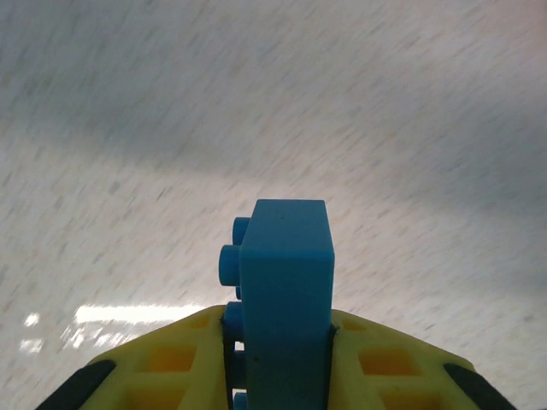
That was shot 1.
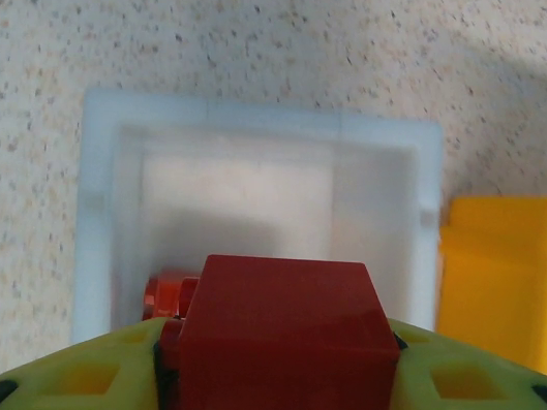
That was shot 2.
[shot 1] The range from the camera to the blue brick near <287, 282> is 67 millimeters.
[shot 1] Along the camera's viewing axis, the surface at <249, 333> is 71 millimeters out.
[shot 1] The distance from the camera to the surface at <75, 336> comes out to 186 millimeters.
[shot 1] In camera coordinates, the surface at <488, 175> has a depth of 268 millimeters.
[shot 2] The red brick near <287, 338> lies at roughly 71 millimeters from the camera.
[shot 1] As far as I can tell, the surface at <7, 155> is 164 millimeters from the camera.
